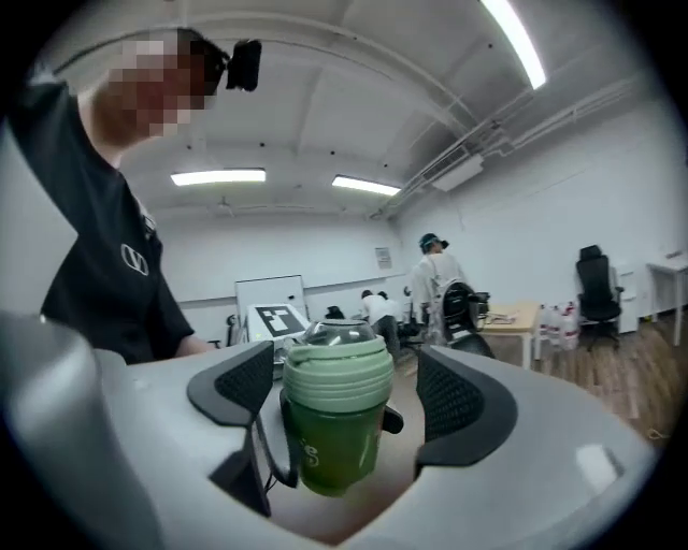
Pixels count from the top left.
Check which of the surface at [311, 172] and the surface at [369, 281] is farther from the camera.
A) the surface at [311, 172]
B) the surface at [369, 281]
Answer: B
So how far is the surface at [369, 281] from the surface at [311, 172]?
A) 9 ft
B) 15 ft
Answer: A
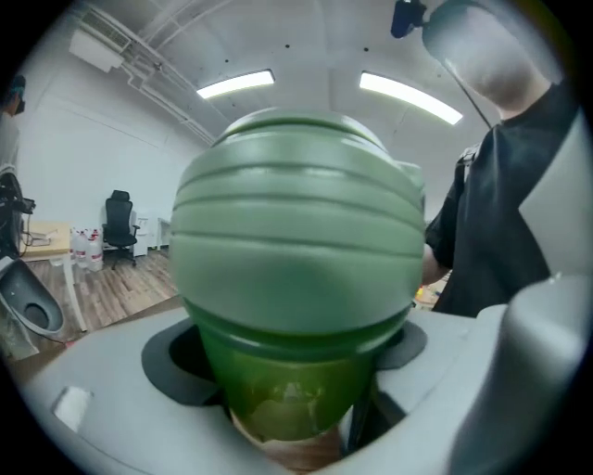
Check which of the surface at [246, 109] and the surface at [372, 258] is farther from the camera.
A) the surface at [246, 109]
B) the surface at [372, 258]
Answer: A
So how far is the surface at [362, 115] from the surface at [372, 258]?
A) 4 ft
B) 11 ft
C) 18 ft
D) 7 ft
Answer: B
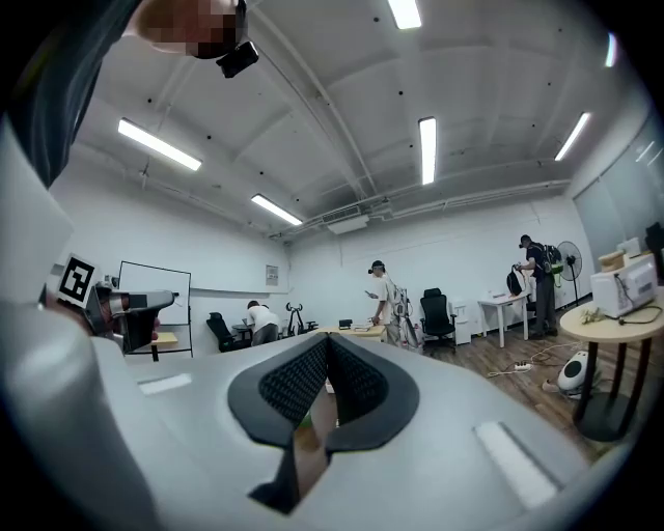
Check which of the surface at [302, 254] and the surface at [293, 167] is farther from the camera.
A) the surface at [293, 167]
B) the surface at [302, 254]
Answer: B
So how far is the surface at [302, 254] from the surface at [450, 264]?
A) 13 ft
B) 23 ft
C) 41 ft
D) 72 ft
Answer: A
